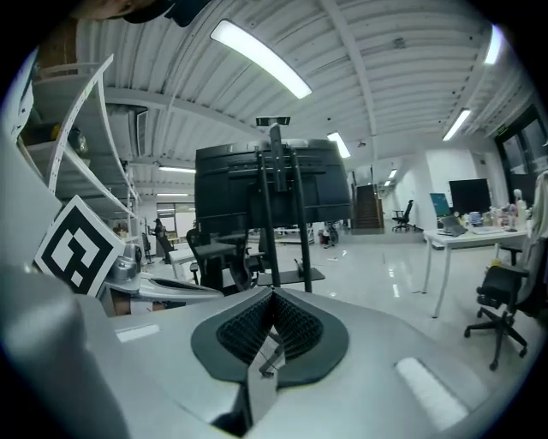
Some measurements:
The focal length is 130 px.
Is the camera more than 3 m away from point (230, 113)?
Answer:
no
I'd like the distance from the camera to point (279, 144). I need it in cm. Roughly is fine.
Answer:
I'd say 81 cm.
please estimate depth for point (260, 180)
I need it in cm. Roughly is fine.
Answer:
I'd say 77 cm.
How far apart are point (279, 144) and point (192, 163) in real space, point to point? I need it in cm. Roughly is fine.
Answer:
Just about 318 cm.
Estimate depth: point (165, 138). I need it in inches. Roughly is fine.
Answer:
It's 74 in away.
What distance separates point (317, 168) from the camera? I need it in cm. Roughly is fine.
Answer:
83 cm.
